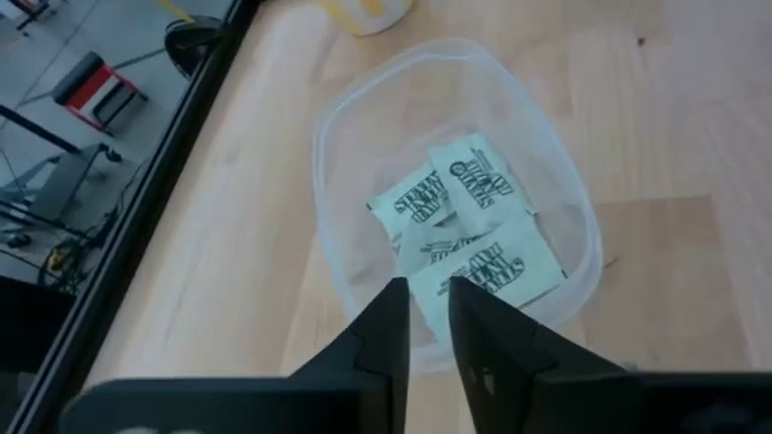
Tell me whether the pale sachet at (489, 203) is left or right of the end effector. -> Right!
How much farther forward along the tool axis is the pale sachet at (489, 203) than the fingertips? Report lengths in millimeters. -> About 75 millimeters along the axis.
